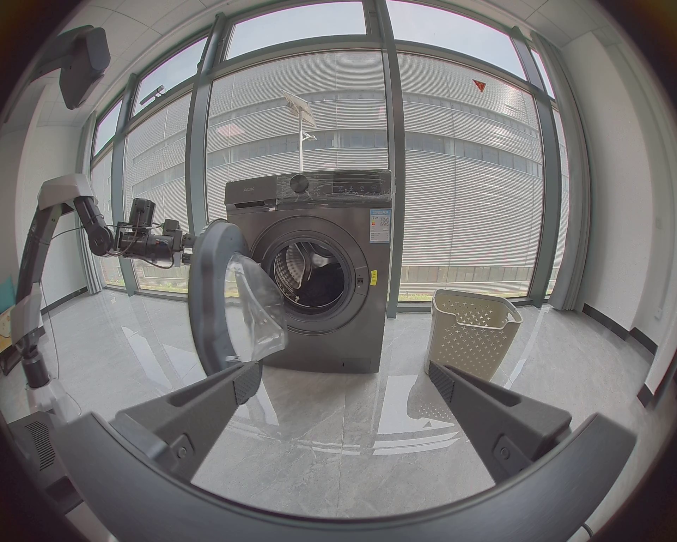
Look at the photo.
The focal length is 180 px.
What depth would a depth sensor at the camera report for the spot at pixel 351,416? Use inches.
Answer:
22
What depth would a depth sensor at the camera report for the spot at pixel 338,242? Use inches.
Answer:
24
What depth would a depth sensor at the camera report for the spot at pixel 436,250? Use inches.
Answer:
47
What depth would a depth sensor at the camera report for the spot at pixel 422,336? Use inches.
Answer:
40
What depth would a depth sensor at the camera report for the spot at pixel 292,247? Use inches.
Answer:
26
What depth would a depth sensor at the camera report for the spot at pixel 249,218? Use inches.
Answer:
23
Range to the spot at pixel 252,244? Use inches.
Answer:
24
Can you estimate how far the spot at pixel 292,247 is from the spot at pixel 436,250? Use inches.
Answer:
39
